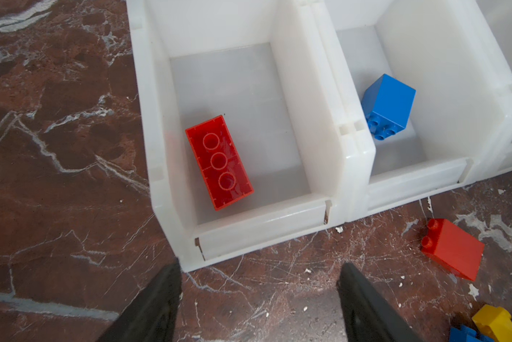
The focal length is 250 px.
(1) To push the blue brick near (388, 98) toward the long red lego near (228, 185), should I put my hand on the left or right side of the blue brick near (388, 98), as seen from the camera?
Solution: Right.
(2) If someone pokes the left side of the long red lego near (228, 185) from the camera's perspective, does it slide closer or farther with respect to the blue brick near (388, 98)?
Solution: Closer.
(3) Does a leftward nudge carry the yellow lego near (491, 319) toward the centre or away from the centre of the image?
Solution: Toward the centre.
